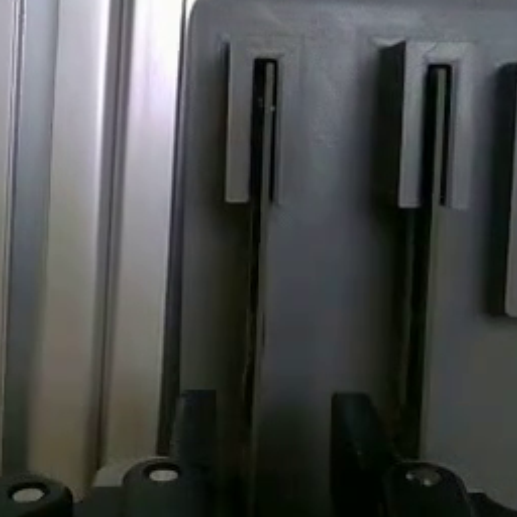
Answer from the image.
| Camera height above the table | 19.6 cm |
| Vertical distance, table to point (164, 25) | 0.0 cm |
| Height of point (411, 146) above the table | 3.0 cm |
